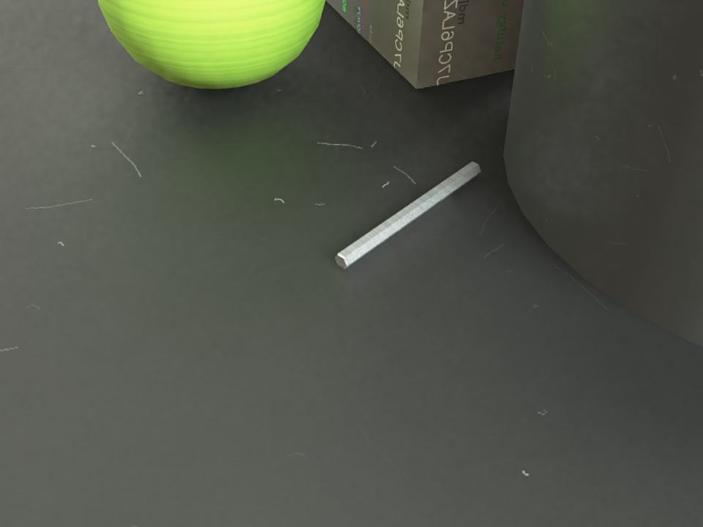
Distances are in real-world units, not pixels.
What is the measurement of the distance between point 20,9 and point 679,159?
29.8cm

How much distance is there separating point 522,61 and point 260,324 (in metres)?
0.114

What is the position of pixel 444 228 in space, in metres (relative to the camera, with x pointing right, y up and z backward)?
(0.029, 0.011, -0.259)

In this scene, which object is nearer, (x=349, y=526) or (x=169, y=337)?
(x=349, y=526)

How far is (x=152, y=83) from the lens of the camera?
1.064ft

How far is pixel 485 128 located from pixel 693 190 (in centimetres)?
11.4

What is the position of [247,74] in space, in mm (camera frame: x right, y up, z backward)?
(-37, 67, -298)

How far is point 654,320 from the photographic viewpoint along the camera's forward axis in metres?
0.228

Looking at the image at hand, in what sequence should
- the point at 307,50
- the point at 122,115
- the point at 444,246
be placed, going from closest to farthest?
the point at 444,246 < the point at 122,115 < the point at 307,50

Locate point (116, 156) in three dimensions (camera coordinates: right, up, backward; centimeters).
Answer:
(-8.0, 3.6, -28.5)

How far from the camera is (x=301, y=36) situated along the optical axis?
0.299 meters

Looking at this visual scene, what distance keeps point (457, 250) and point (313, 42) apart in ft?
0.480

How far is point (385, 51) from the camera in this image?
1.120 ft

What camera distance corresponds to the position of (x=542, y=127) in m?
0.242

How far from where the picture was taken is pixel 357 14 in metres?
0.358

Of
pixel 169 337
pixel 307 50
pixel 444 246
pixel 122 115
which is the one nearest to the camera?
pixel 169 337

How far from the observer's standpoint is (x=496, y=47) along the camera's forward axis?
0.328 metres

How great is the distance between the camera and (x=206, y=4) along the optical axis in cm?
27.1

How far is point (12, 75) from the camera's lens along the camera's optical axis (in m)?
0.327

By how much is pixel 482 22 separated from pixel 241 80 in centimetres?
9.5

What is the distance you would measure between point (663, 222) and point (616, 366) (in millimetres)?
39

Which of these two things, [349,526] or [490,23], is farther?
[490,23]

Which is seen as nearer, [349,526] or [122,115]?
[349,526]
